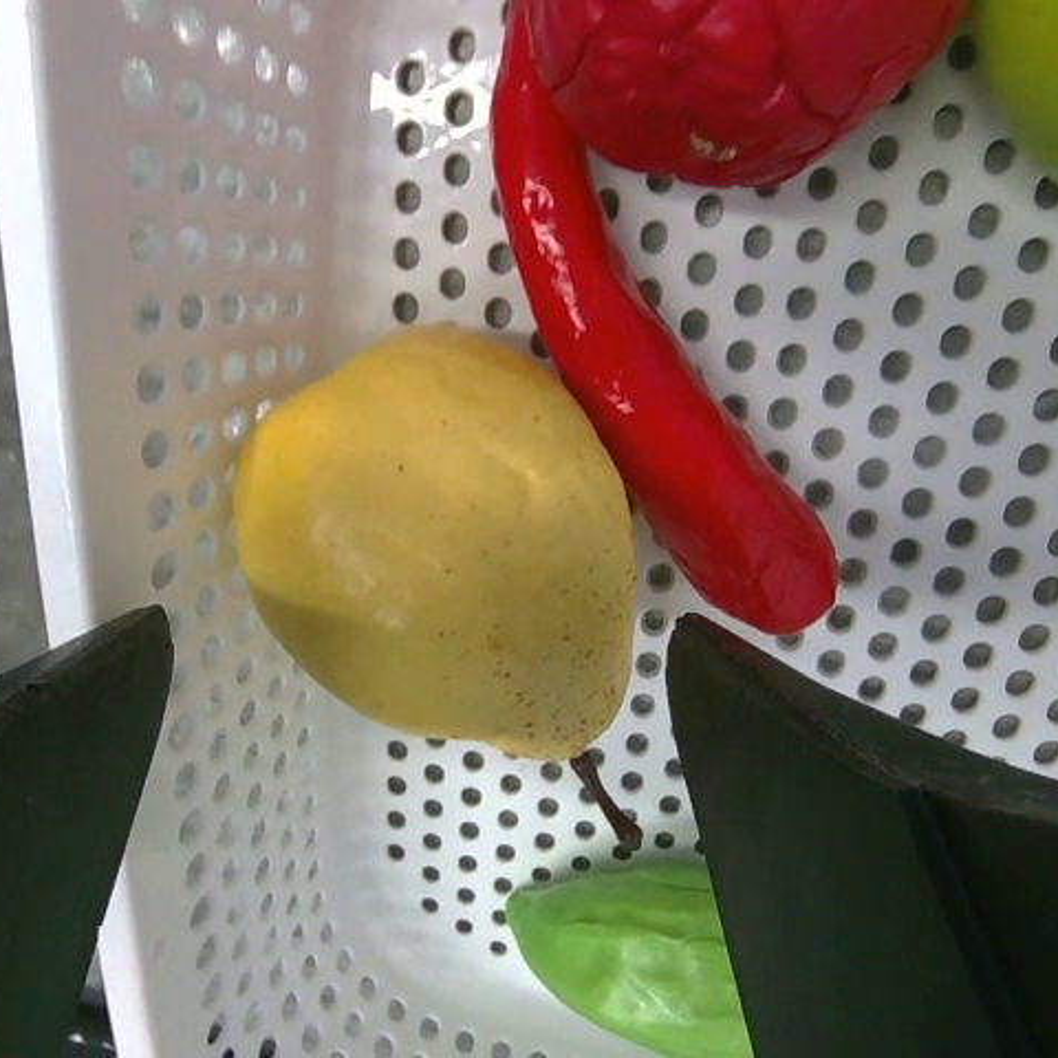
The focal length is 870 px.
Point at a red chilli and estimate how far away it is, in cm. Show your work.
Location: (657, 419)
Opposite edges: (492, 105), (797, 632)
Span in pixels = sqrt((797 - 492)^2 + (632 - 105)^2) = 609 px
True span ≈ 12.0 cm
Depth = focal length * true span / span in pixels = 870 * 12.0 / 609 = 17.1 cm
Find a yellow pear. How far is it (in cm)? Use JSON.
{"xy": [437, 541], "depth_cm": 13.9}
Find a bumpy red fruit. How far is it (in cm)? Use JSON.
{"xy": [713, 67], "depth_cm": 11.7}
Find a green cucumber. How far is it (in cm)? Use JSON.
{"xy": [635, 959], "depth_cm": 20.4}
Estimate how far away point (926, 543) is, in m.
0.195
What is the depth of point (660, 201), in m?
0.181
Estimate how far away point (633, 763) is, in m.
0.228
